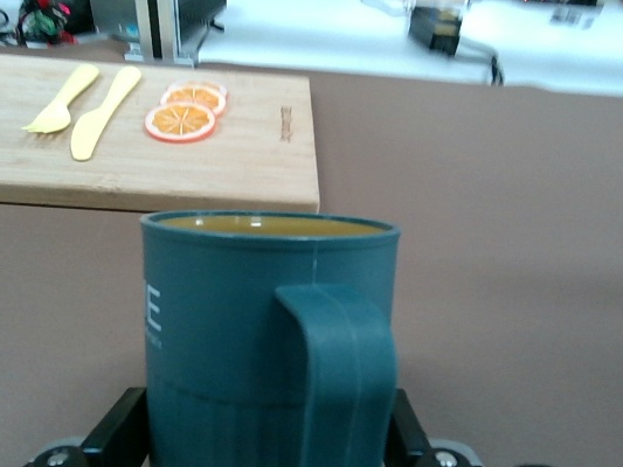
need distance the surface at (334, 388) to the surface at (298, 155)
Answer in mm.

It comes to 276 millimeters.

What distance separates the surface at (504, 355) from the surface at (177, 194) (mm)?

The distance is about 217 millimeters.

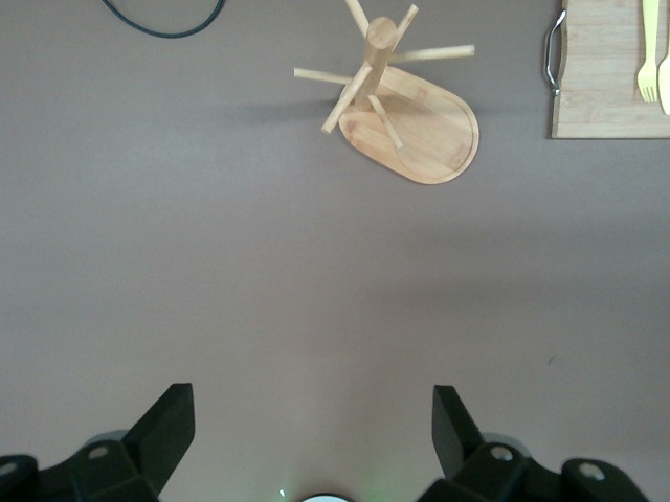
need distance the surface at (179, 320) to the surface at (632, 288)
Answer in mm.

It comes to 743 millimeters.

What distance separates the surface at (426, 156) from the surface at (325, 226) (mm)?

The distance is about 188 millimeters.

